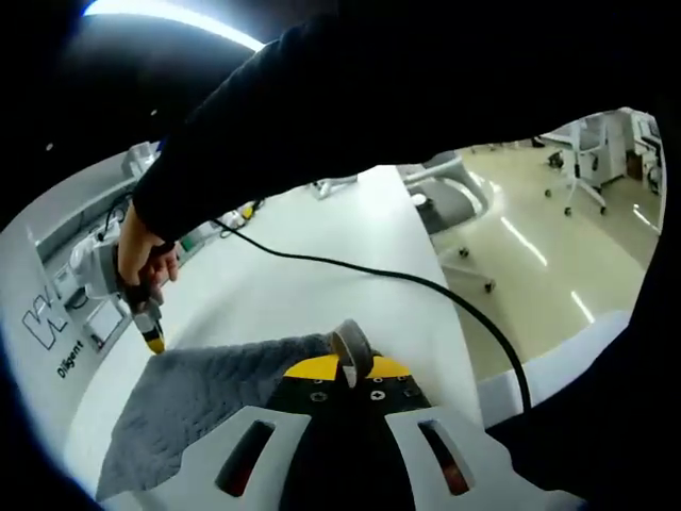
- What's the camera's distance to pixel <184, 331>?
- I'd estimate 276 mm.
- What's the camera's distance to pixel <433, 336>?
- I'd estimate 114 mm.
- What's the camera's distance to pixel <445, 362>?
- I'd estimate 97 mm.
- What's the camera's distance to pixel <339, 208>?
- I'd estimate 415 mm.
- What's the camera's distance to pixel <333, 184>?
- I'd estimate 577 mm.
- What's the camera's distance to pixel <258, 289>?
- I'd estimate 279 mm.
